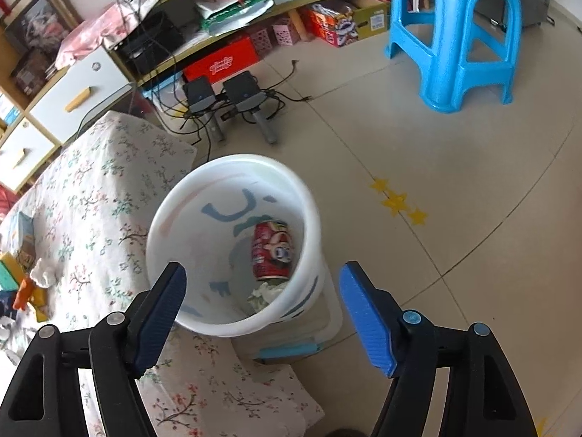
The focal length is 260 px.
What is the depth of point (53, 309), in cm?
25.4
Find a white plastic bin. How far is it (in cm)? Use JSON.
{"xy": [235, 239], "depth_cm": 41.2}
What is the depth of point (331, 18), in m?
0.752
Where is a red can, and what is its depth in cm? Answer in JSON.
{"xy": [272, 250], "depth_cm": 37.7}
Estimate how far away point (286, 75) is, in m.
0.836
